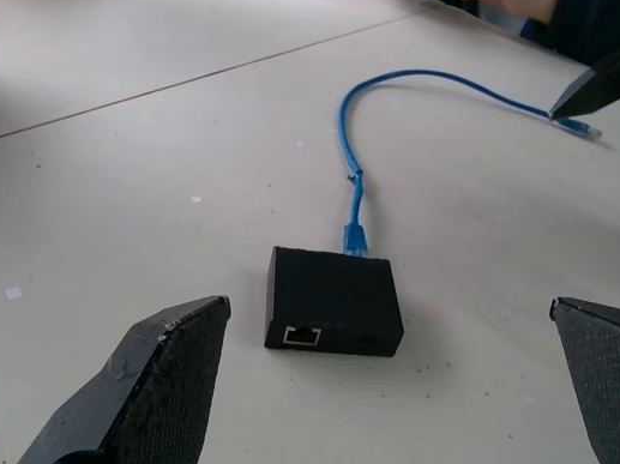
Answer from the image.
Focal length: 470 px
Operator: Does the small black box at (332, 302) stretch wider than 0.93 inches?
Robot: yes
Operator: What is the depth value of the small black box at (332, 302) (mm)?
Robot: Its depth is about 195 millimetres.
